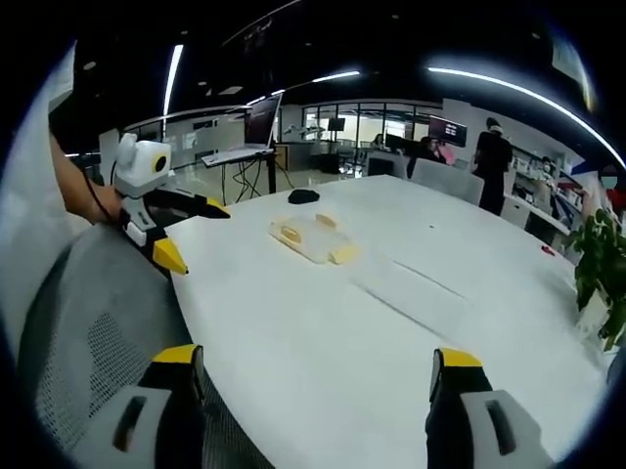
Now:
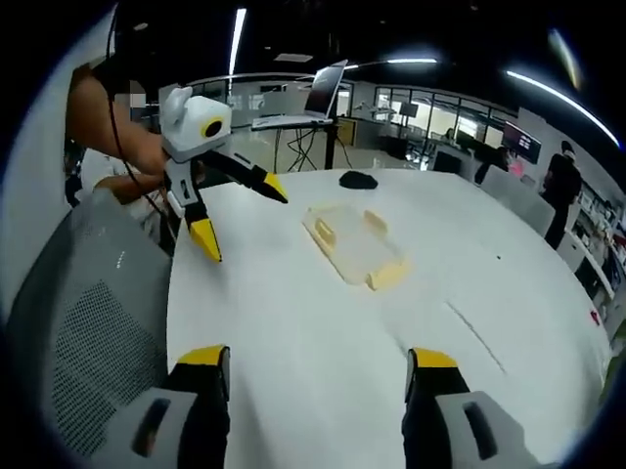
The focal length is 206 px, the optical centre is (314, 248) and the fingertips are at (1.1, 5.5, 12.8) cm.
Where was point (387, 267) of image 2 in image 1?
[343, 248]
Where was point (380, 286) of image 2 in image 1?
[342, 261]
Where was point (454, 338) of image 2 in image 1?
[411, 285]
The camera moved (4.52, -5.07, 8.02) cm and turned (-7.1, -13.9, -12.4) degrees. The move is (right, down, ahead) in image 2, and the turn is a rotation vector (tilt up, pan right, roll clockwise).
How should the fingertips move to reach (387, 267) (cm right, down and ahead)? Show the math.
In image 1: (343, 248)
Lens distortion: small
Corrected for the turn = (343, 248) rotated by (7.1, 13.9, 12.4) degrees = (399, 234)
Shift in y = 234 - 267 = -33 px
Pixels from centre = 234 - 248 = -14 px
Depth = (focal length × move down - pixels from centre × move ahead) / shift = (206 × (-5.07) - (-14) × 8.02) / (-33) = (-1044.42 - (-112.28)) / (-33) = -932.14 / (-33) = 28.2 cm
Right of the camera ≈ 10.5 cm
Down from the camera ≈ 2.7 cm
Offset = (right, down, depth) - fingertips = (10.5, 2.7, 28.2) - (1.1, 5.5, 12.8) = (9.4, -2.8, 15.4) cm
Between the fingers? no
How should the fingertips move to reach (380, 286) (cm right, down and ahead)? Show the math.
In image 1: (342, 261)
Lens distortion: small
Corrected for the turn = (342, 261) rotated by (7.1, 13.9, 12.4) degrees = (394, 247)
Shift in y = 247 - 286 = -39 px
Pixels from centre = 247 - 248 = -1 px
Depth = (focal length × move down - pixels from centre × move ahead) / shift = (206 × (-5.07) - (-1) × 8.02) / (-39) = (-1044.42 - (-8.02)) / (-39) = -1036.4 / (-39) = 26.6 cm
Right of the camera ≈ 8.9 cm
Down from the camera ≈ 5.1 cm
Offset = (right, down, depth) - fingertips = (8.9, 5.1, 26.6) - (1.1, 5.5, 12.8) = (7.8, -0.4, 13.8) cm
Between the fingers? no
